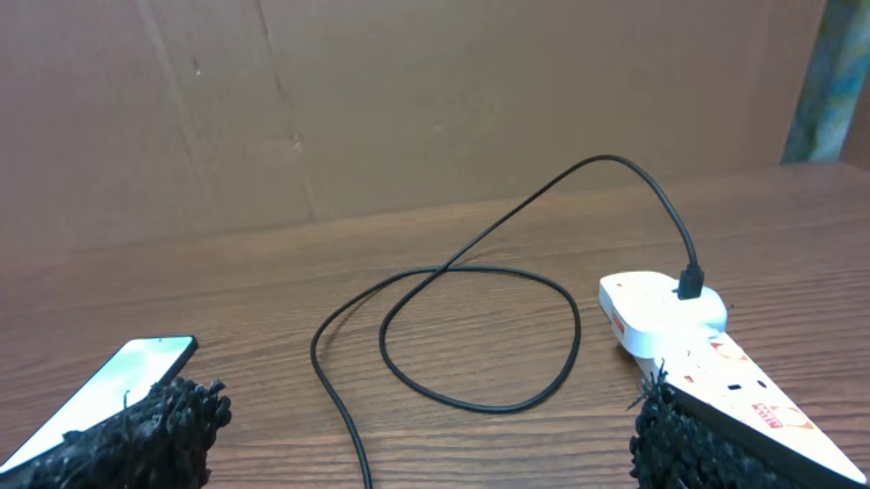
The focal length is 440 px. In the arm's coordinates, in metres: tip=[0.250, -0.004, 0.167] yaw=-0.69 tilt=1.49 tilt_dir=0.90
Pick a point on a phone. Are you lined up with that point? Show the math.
Phone: at (150, 360)
Going straight down, the gripper lands: below the picture
Offset right in the picture ≈ -0.283 m
Offset up in the picture ≈ 0.227 m
Picture right, in the arm's axes = (cos(yaw), sin(yaw)) = (cos(-0.69), sin(-0.69)) = (0.771, -0.637)
Picture up, in the arm's axes = (-sin(yaw), cos(yaw)) = (0.637, 0.771)
Move = offset right * picture right + offset up * picture up = -0.283 * (0.771, -0.637) + 0.227 * (0.637, 0.771) = (-0.074, 0.355) m
Target = tip + move = (0.250, -0.004) + (-0.074, 0.355) = (0.176, 0.351) m
Distance to move = sqrt((-0.074)^2 + 0.355^2) = 0.363 m
Lined up (within 0.02 m)? 0.363 >= 0.02, so no
